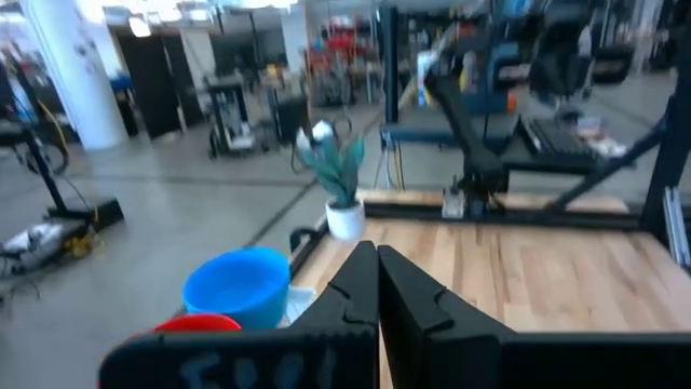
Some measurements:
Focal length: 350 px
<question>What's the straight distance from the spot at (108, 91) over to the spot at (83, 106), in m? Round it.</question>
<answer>Just about 0.37 m.</answer>
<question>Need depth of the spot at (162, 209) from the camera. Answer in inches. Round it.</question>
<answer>About 118 in from the camera.</answer>
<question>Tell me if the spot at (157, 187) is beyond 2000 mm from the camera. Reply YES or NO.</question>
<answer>YES</answer>
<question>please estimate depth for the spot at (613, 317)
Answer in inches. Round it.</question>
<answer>Around 22 in.</answer>
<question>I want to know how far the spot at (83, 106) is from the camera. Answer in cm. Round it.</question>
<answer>It's 434 cm away.</answer>
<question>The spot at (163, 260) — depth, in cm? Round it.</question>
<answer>The depth is 231 cm.</answer>
